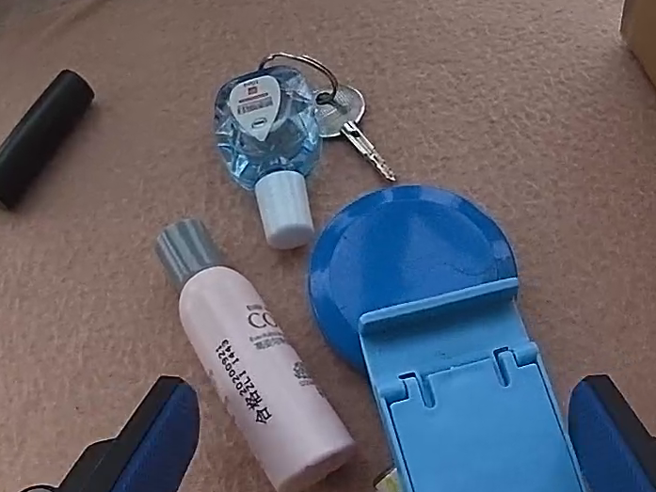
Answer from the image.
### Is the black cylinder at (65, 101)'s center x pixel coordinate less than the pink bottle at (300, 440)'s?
yes

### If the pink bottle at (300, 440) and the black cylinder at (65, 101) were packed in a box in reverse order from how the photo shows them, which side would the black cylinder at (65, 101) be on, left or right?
right

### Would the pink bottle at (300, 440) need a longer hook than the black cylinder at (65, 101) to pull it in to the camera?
no

